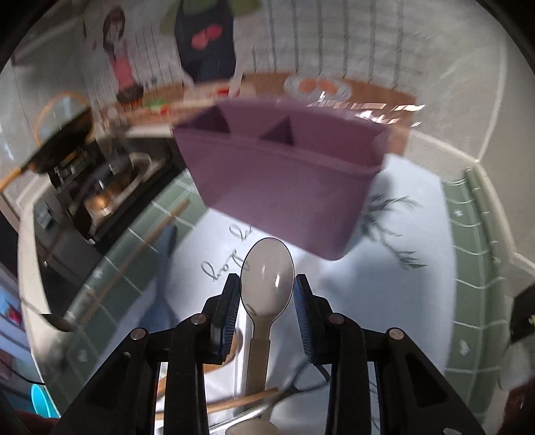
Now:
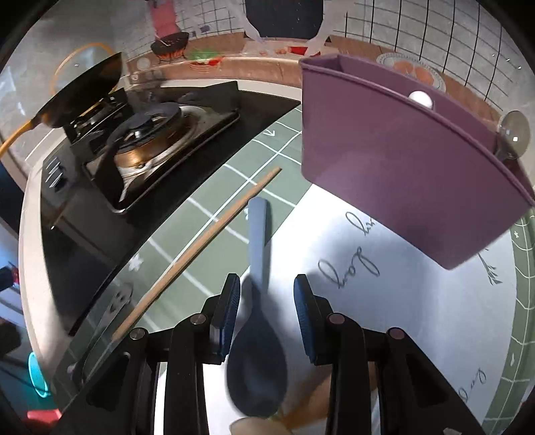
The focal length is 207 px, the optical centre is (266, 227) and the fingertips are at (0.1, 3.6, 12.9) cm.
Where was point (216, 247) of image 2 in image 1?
[144, 259]
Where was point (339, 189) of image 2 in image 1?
[230, 209]
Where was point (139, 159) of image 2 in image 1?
[103, 203]
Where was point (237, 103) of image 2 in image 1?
[168, 151]
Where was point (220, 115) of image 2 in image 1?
[158, 163]
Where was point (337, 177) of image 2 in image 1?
[229, 201]
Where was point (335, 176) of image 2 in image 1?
[228, 201]
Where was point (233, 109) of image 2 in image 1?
[167, 156]
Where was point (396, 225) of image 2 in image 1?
[270, 228]
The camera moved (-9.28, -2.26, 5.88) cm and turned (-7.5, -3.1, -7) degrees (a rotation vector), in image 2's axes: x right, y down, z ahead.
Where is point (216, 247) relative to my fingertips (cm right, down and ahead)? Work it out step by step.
Same point in image 1: (144, 259)
Lens distortion: too large to triangulate
Depth ≈ 15.2 cm
Right of the camera = (x − centre x) × depth / focal length = (216 − 266) × 15.2 / 207 = -3.7 cm
Down from the camera = (y − centre y) × depth / focal length = (247 − 227) × 15.2 / 207 = 1.5 cm
From the fingertips = (right, down, depth) − fingertips = (-3.7, 1.5, 15.2) − (0.1, 3.6, 12.9) = (-3.8, -2.1, 2.3) cm
Is that point where the fingertips would close? no
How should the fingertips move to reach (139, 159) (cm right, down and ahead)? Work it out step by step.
Same point in image 1: (103, 203)
Lens distortion: too large to triangulate
Depth ≈ 20.7 cm
Right of the camera ≈ -15.5 cm
Down from the camera ≈ -8.3 cm
From the fingertips = (right, down, depth) − fingertips = (-15.5, -8.3, 20.7) − (0.1, 3.6, 12.9) = (-15.6, -11.9, 7.8) cm
Is that point where the fingertips would close? no
